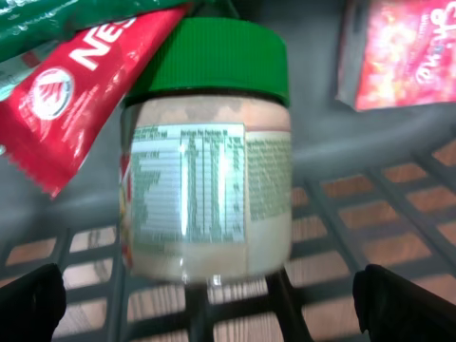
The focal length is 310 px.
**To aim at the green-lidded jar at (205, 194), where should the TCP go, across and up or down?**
Left by 0.1 centimeters, up by 2.8 centimeters.

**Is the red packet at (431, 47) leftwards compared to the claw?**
No.

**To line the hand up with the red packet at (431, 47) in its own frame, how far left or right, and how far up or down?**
Right by 9.8 centimeters, up by 6.2 centimeters.

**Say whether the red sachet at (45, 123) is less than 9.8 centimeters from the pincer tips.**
Yes.

